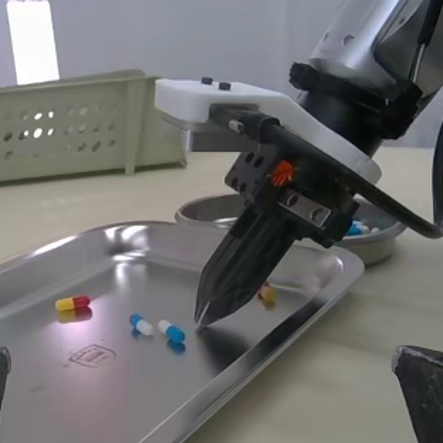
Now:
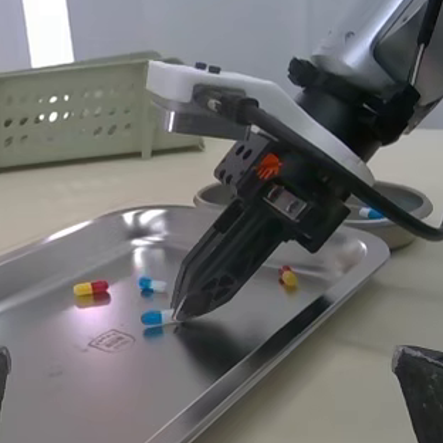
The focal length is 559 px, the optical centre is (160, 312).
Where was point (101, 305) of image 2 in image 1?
[83, 321]
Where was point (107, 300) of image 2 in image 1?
[88, 315]
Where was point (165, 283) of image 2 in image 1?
[147, 298]
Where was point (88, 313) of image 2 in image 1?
[70, 328]
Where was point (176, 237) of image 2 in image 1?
[157, 253]
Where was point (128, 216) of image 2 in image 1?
[110, 232]
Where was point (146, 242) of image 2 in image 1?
[128, 257]
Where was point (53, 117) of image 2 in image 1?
[37, 133]
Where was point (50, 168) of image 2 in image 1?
[34, 184]
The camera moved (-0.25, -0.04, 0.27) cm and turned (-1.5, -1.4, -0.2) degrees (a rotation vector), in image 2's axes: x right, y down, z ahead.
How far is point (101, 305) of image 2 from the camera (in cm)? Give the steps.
In image 1: (83, 321)
Lens distortion: small
Without the rotation = (83, 321) rotated by (1.5, 1.4, 0.2) degrees = (97, 306)
Disparity in x = 97 - 101 = -4 px, too small to triangulate
Depth ≈ 33.9 cm
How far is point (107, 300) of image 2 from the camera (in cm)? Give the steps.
In image 1: (88, 315)
Lens distortion: small
Without the rotation = (88, 315) rotated by (1.5, 1.4, 0.2) degrees = (102, 300)
Disparity in x = 102 - 107 = -5 px, too small to triangulate
Depth ≈ 34.7 cm
